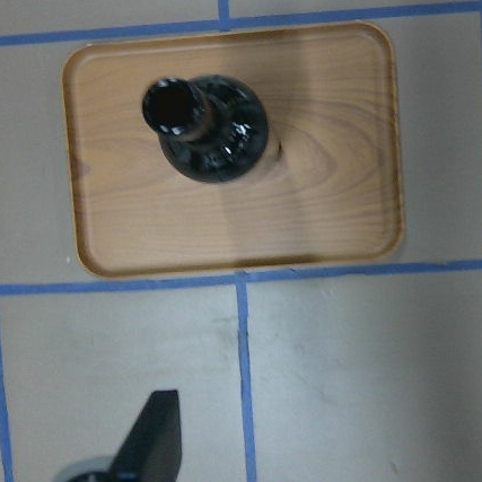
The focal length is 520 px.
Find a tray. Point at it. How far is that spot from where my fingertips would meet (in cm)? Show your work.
Where the fingertips would meet: at (335, 400), depth ≈ 16.0 cm
Tray: at (326, 204), depth ≈ 49.3 cm
Forward = object depth - fingertip depth = 49.3 - 16.0 = 33.3 cm
Right of the fingertips ≈ 1.6 cm
Down from the fingertips ≈ -6.3 cm
Straight-line distance = √(forward² + right² + down²) = √(33.3² + 1.6² + (-6.3)²) = 33.9 cm
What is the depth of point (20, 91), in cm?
49.9
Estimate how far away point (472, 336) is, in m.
0.495
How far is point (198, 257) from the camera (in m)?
0.500
